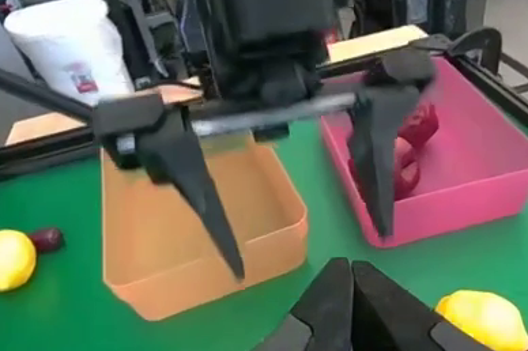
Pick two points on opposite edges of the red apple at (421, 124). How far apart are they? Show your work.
Real size: about 5.2 cm
Edge pixels: (408, 141), (435, 108)
Size in the image = sqrt((435 - 408)^2 + (141 - 108)^2) = 43 px
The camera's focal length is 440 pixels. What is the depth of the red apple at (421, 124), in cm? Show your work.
Depth = focal length * real size / size in the image = 440 * 5.2 / 43 = 53.2 cm
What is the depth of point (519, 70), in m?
2.42
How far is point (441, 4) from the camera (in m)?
2.13
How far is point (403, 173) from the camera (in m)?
0.48
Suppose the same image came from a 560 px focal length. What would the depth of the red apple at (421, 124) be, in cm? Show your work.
Depth = focal length * real size / size in the image = 560 * 5.2 / 43 = 67.7 cm
